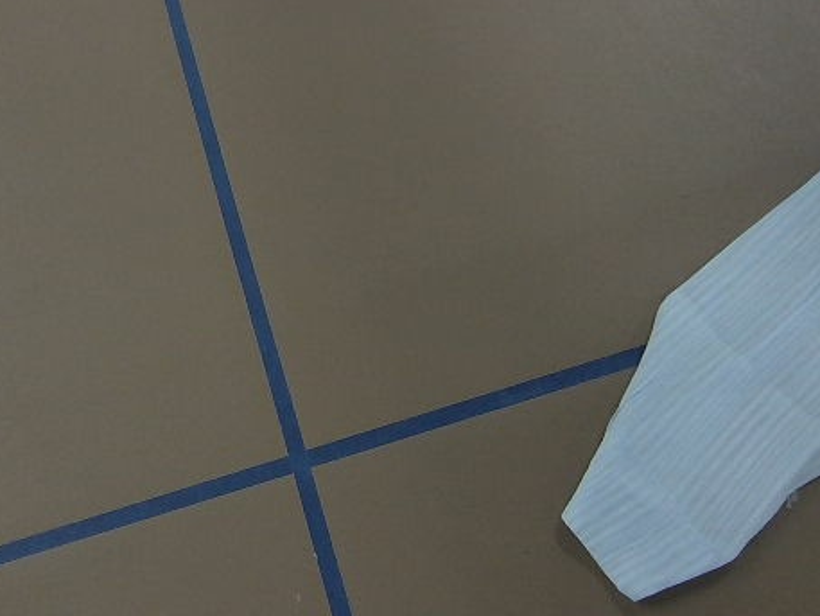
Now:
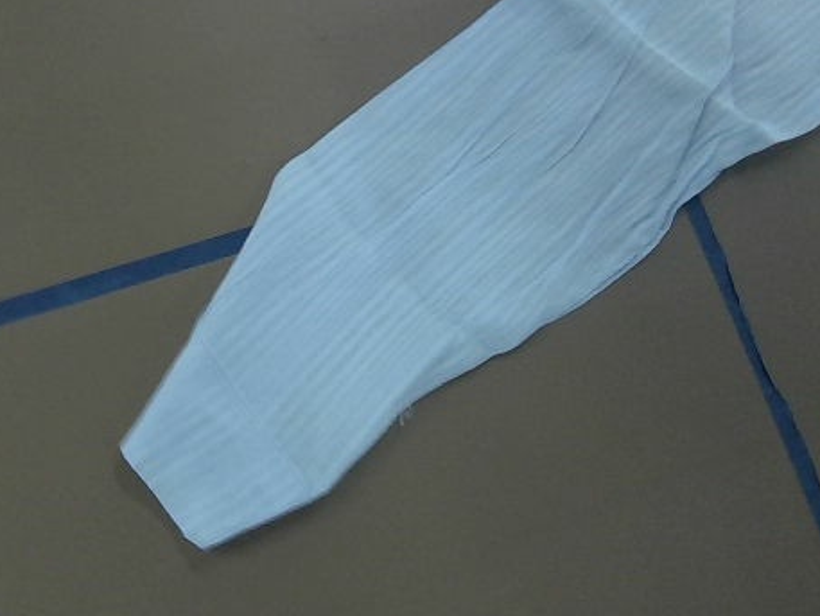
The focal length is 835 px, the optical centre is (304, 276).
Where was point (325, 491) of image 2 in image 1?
[733, 558]
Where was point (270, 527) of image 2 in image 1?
[686, 585]
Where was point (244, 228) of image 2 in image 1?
[638, 347]
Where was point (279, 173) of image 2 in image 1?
[661, 303]
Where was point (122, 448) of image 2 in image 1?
[563, 517]
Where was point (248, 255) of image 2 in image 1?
[646, 368]
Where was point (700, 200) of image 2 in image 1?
out of view
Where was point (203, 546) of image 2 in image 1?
[634, 599]
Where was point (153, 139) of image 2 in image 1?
[560, 282]
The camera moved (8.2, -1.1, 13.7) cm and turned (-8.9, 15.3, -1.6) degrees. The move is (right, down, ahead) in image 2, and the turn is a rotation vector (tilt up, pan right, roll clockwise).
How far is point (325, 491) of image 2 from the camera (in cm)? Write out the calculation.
Match in image 1: (733, 558)
Lens distortion: small
Corrected for the turn = (733, 558) rotated by (8.9, -15.3, 1.6) degrees = (464, 408)
Parallax in x = 464 - 325 = 139 px
Pixels from centre = 464 - 304 = 160 px
Depth = (focal length × move right - pixels from centre × move ahead) / parallax = (835 × 8.2 - 160 × 13.7) / 139 = (6847 - 2192) / 139 = 4655 / 139 = 33.5 cm
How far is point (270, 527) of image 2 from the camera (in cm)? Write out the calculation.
Match in image 1: (686, 585)
Lens distortion: small
Corrected for the turn = (686, 585) rotated by (8.9, -15.3, 1.6) degrees = (424, 433)
Parallax in x = 424 - 270 = 154 px
Pixels from centre = 424 - 304 = 120 px
Depth = (focal length × move right - pixels from centre × move ahead) / parallax = (835 × 8.2 - 120 × 13.7) / 154 = (6847 - 1644) / 154 = 5203 / 154 = 33.8 cm
